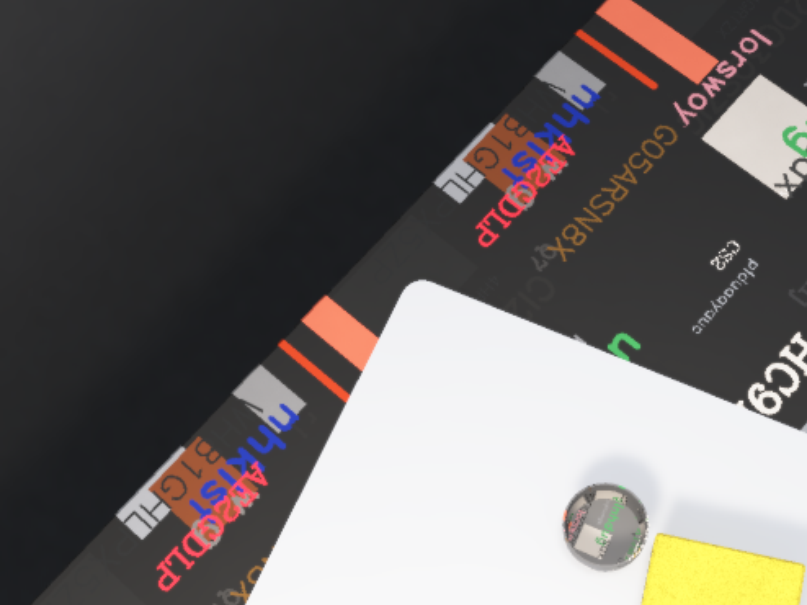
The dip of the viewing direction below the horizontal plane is 67°.
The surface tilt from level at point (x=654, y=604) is 2°.
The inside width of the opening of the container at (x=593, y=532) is 4.8 cm.
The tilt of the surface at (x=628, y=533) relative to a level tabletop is 0°.
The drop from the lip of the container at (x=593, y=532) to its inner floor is 2.4 cm.
